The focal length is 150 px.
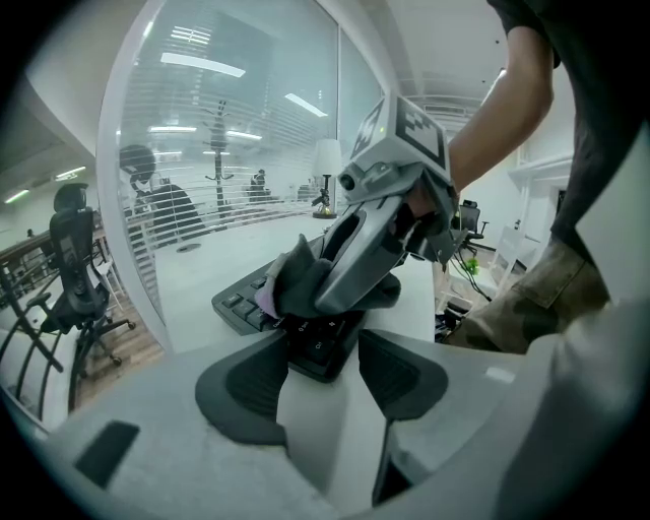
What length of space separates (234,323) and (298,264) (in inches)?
3.16

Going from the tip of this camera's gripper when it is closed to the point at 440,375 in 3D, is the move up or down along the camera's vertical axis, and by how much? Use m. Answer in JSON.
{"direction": "up", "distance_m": 0.020}

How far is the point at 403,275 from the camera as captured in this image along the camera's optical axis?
260mm

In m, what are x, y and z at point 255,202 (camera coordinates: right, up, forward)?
(-0.285, 0.230, 0.584)

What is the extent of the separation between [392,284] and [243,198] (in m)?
0.605

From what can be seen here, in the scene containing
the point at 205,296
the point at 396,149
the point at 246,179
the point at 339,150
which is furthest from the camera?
the point at 339,150

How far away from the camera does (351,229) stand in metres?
0.156

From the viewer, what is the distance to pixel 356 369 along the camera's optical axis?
0.109 metres

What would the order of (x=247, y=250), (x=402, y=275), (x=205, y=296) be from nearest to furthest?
1. (x=205, y=296)
2. (x=402, y=275)
3. (x=247, y=250)

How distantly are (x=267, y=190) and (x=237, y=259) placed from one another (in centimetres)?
44.9

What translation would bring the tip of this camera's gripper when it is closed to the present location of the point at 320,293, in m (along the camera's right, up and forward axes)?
(-0.011, 0.026, 0.007)

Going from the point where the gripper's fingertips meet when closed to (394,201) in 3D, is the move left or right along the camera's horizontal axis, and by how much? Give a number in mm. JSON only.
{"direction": "right", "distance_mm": 48}

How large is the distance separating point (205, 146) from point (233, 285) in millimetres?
525

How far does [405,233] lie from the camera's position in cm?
12.2

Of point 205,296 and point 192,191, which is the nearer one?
point 205,296

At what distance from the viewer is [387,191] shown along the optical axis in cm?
11.9

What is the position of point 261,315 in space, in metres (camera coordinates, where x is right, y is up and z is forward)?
(-0.057, -0.052, 0.128)

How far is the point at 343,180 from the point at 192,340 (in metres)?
0.228

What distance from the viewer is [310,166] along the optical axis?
772 mm

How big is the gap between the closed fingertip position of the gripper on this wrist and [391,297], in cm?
6.9

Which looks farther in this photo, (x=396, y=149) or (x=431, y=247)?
(x=431, y=247)

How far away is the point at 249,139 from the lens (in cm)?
47.2

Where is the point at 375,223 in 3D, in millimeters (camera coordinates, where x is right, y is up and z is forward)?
(40, 26, 114)

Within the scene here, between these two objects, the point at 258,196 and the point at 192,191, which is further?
the point at 258,196

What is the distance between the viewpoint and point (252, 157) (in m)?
0.511

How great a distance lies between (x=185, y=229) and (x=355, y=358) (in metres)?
0.566

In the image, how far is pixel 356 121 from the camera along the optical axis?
100.2 centimetres
